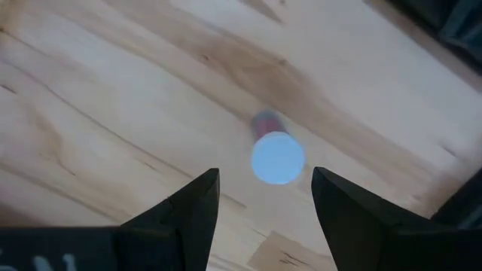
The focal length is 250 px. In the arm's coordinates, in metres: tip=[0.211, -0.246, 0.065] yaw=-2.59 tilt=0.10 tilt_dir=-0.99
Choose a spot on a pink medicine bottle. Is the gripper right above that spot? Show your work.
Pink medicine bottle: at (278, 156)
Where the gripper would land: (266, 165)
Gap right in the picture ≈ 0.005 m
Gap up in the picture ≈ 0.005 m
Picture right, in the arm's axes = (cos(yaw), sin(yaw)) = (cos(-2.59), sin(-2.59)) = (-0.852, -0.524)
Picture up, in the arm's axes = (-sin(yaw), cos(yaw)) = (0.524, -0.852)
Move = gap right × picture right + gap up × picture up = 0.005 × (-0.852, -0.524) + 0.005 × (0.524, -0.852) = (-0.002, -0.007) m
Target = tip + move = (0.211, -0.246) + (-0.002, -0.007) = (0.209, -0.253) m
Length of the move = √((-0.002)² + (-0.007)²) = 0.007 m
Lined up (within 0.02 m)? 0.007 < 0.02, so yes
